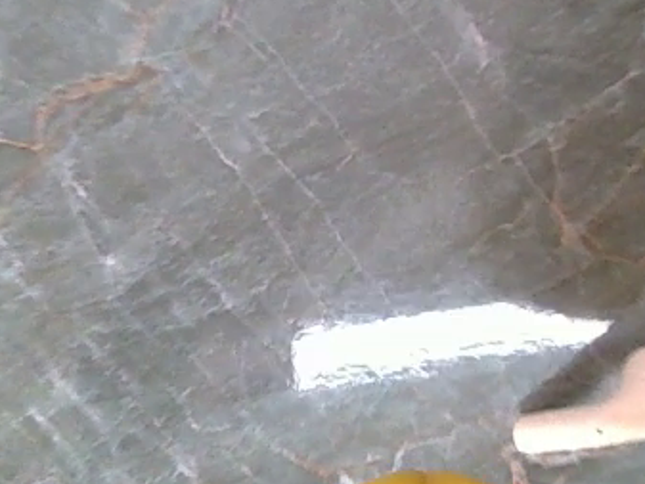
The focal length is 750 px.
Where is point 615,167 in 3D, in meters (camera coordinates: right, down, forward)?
(0.040, -0.010, 0.098)

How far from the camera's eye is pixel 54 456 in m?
0.17

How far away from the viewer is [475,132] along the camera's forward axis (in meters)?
0.10

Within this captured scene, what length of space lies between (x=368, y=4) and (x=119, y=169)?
0.05 metres

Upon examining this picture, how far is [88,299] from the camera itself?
148mm

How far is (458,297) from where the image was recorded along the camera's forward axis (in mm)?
116

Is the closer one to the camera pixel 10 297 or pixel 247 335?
pixel 247 335

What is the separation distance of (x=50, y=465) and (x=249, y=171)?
0.305 feet

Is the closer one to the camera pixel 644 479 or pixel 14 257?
pixel 644 479

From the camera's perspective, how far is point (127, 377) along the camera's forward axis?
0.15 meters

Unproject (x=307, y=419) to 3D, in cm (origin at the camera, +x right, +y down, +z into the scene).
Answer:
(-0.2, 3.2, 13.9)

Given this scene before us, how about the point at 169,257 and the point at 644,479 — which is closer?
the point at 644,479

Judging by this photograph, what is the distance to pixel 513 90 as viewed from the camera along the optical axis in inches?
3.91

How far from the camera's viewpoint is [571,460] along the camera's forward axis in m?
0.12

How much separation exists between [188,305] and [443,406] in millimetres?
49

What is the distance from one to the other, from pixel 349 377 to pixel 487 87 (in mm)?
57

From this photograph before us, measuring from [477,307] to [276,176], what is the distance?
0.124 feet

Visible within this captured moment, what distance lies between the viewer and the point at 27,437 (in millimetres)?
173

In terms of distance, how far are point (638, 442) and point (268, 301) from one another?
0.07 meters

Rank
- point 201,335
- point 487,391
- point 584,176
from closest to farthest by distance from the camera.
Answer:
point 584,176 → point 487,391 → point 201,335

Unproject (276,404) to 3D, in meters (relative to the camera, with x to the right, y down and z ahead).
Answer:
(-0.008, 0.030, 0.140)

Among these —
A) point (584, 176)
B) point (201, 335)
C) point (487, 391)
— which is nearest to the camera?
point (584, 176)

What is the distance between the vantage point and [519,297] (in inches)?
4.39
